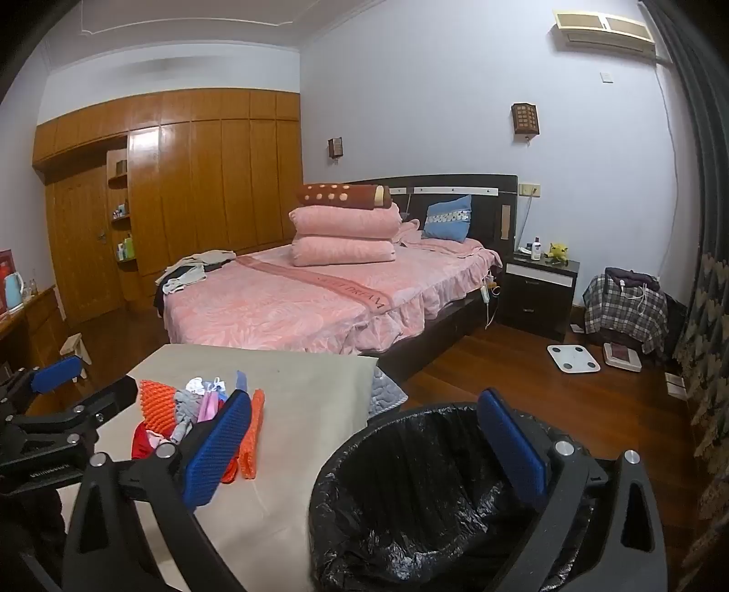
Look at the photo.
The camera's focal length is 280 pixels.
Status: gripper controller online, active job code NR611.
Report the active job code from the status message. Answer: The active job code is NR611.
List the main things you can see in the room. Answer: Bed, folded bedding, blue pillow, wooden cupboards, nightstand, wall lamps, air conditioner, scale, curtain, lined bin, cloth items, robot grippers.
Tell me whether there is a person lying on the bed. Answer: No, nobody is there.
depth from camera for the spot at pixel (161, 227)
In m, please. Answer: Approximately 2.39m.
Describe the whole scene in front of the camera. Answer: This is a bedroom with pale walls, a dark wooden floor and a large bed with pink bedding, next to a wall of wooden cupboards. In the foreground, robot grippers with blue pads reach over a beige surface holding a small pile of colourful cloth items, next to a container lined with a black bag. A dark nightstand, a white scale and a patterned curtain are on the right.
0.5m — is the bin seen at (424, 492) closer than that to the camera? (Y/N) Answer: Y.
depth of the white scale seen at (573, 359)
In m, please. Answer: Approximately 1.26m.
